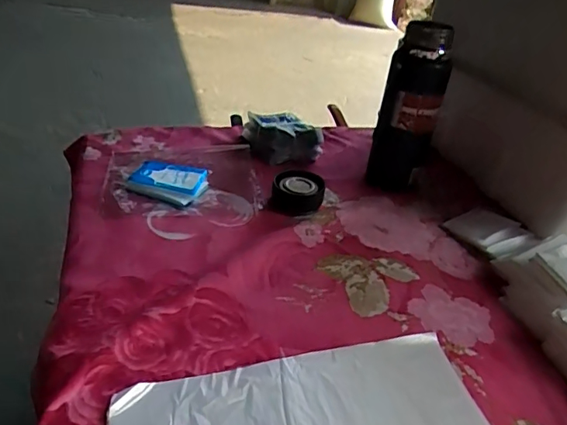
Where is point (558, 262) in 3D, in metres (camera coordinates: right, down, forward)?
(0.280, 0.051, 0.517)

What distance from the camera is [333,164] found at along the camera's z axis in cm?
75.1

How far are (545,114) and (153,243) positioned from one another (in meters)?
0.484

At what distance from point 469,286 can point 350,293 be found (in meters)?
0.139

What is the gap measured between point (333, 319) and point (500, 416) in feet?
0.549

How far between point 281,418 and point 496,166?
472mm

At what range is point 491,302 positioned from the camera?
21.53 inches

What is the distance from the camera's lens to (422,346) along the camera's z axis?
0.481 meters

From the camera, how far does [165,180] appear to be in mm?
652

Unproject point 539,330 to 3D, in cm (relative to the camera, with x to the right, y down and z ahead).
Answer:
(25.7, 11.9, 51.1)

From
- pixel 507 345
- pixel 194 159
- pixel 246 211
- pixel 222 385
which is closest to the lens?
pixel 222 385

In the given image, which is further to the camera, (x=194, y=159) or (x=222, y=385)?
(x=194, y=159)

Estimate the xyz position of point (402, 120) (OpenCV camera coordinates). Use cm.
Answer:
(15.1, -11.6, 64.2)

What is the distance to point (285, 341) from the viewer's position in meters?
0.475

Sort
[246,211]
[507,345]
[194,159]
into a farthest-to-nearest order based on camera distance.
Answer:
[194,159], [246,211], [507,345]

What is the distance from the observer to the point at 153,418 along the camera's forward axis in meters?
0.395

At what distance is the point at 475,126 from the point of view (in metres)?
0.723

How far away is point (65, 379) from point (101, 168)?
1.089ft

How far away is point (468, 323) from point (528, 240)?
0.531ft

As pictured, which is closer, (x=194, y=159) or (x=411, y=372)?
(x=411, y=372)

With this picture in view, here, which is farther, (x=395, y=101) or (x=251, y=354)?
(x=395, y=101)

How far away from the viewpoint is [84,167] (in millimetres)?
694

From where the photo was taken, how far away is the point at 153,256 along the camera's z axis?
0.555 m
